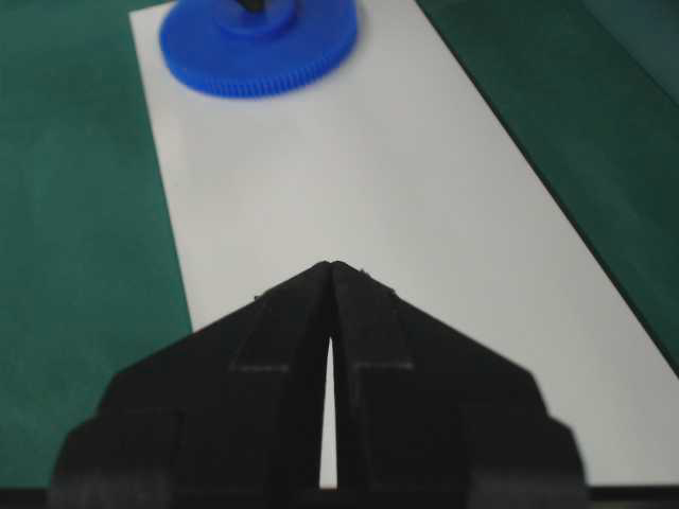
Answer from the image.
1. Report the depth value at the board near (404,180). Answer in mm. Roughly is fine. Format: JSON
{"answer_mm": 408}
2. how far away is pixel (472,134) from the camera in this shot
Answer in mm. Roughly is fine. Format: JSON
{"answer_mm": 423}
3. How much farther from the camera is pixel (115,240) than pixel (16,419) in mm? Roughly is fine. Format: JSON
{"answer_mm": 61}
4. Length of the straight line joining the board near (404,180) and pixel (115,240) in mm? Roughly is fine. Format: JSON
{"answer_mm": 179}
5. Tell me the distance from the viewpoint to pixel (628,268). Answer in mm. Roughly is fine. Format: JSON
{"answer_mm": 353}
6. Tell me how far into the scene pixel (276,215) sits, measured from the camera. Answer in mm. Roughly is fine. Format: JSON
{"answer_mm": 411}
